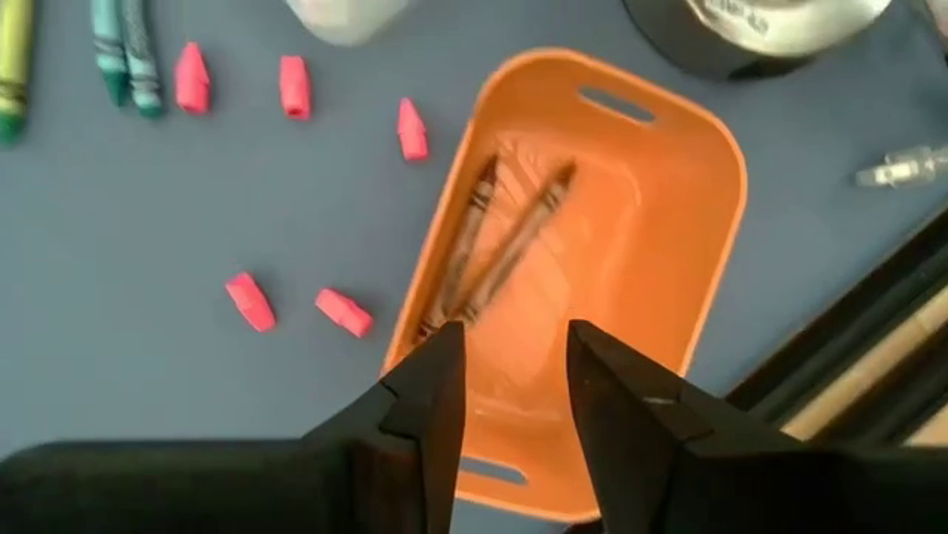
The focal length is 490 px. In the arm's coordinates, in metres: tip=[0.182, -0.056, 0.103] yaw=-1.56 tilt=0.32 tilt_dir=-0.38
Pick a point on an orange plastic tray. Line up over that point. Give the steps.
Orange plastic tray: pixel (674, 223)
Where the gripper would land: (468, 289)
Offset right in the picture ≈ 0.085 m
Offset up in the picture ≈ 0.030 m
Picture right, in the arm's axes = (cos(yaw), sin(yaw)) = (cos(-1.56), sin(-1.56)) = (0.011, -1.000)
Picture up, in the arm's axes = (-sin(yaw), cos(yaw)) = (1.000, 0.011)
Move = offset right * picture right + offset up * picture up = 0.085 * (0.011, -1.000) + 0.030 * (1.000, 0.011) = (0.031, -0.085) m
Target = tip + move = (0.182, -0.056) + (0.031, -0.085) = (0.213, -0.141) m
Length of the move = sqrt(0.031^2 + (-0.085)^2) = 0.090 m
Lined up before moving (within 0.02 m)? 0.090 >= 0.02, so no
